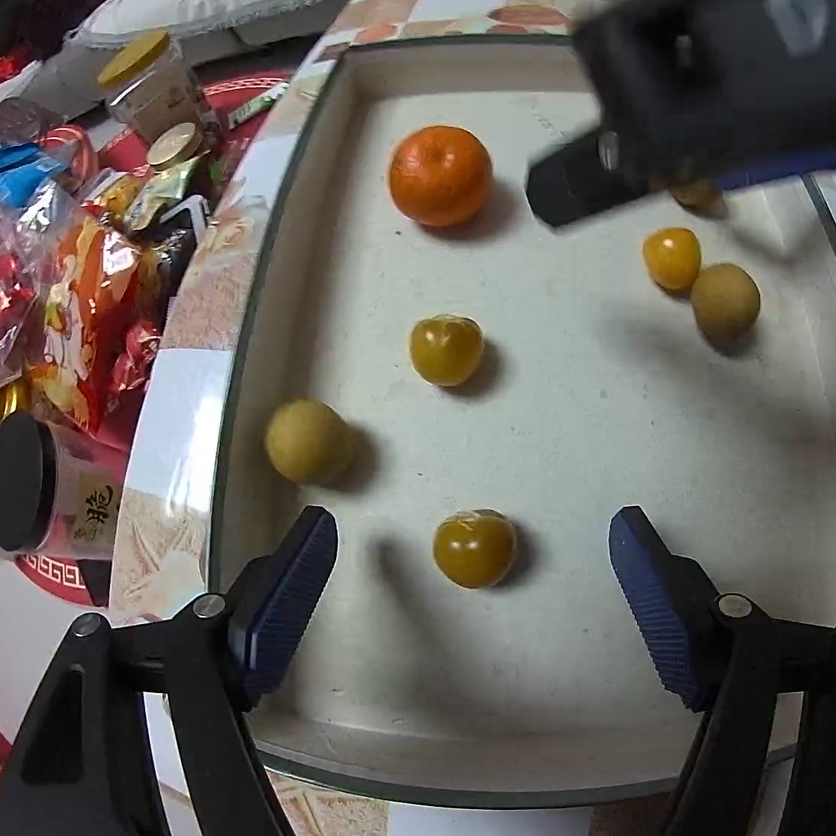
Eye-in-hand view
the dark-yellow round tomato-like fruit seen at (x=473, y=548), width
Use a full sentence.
To fit around the dark-yellow round tomato-like fruit seen at (x=473, y=548), the fingers should spread 2.3 cm.
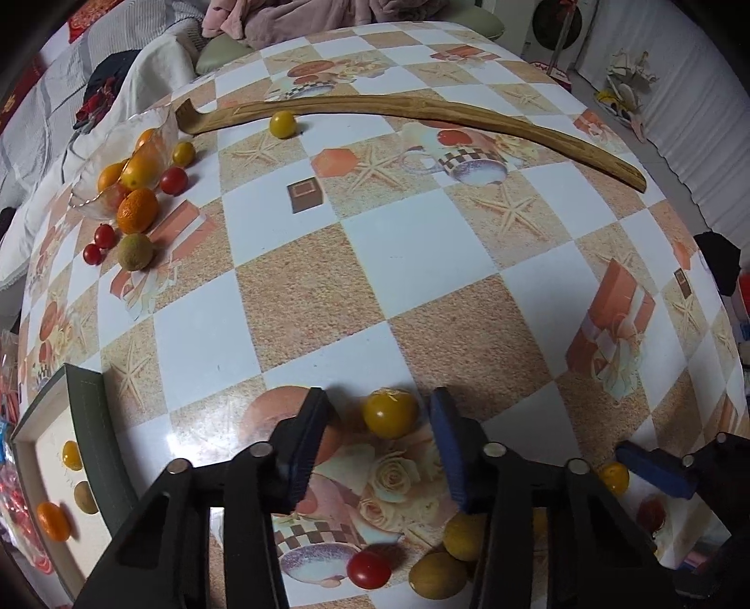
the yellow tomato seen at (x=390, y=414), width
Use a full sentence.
To fit around the yellow tomato seen at (x=390, y=414), the fingers should spread 2.3 cm.
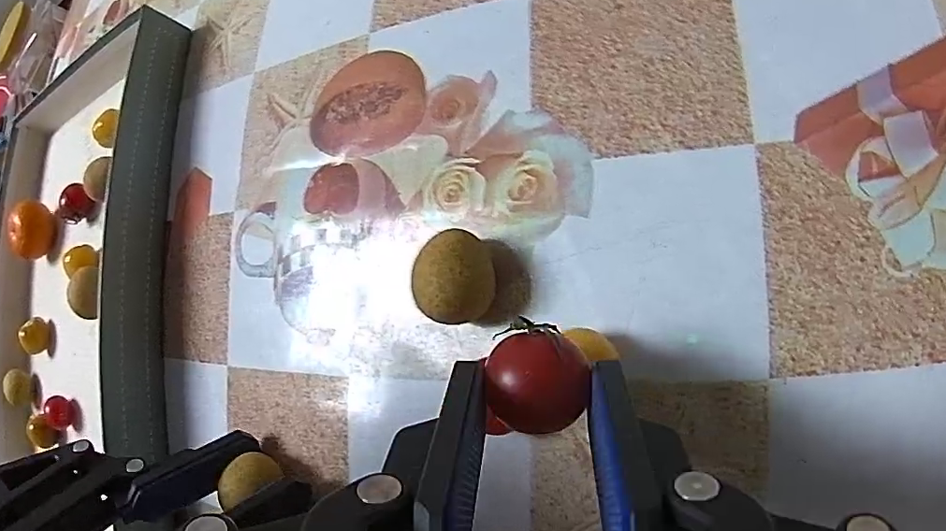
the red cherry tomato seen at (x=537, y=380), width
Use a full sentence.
To fit around the red cherry tomato seen at (x=537, y=380), the fingers should spread 2.1 cm.
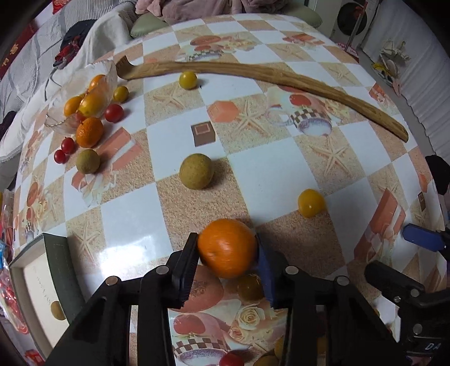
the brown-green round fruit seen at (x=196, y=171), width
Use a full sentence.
To fit around the brown-green round fruit seen at (x=196, y=171), the fingers should spread 2.5 cm.
